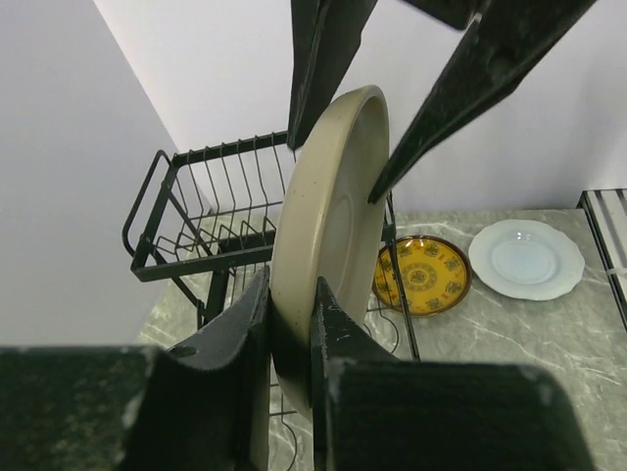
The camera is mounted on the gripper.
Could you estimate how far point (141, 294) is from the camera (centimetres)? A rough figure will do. 65 centimetres
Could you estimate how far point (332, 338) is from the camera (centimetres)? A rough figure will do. 9 centimetres
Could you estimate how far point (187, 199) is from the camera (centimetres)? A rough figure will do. 78 centimetres
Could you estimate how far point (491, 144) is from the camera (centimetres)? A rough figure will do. 60 centimetres
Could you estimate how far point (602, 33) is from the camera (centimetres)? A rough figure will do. 47 centimetres
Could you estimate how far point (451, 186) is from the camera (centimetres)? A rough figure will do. 67 centimetres
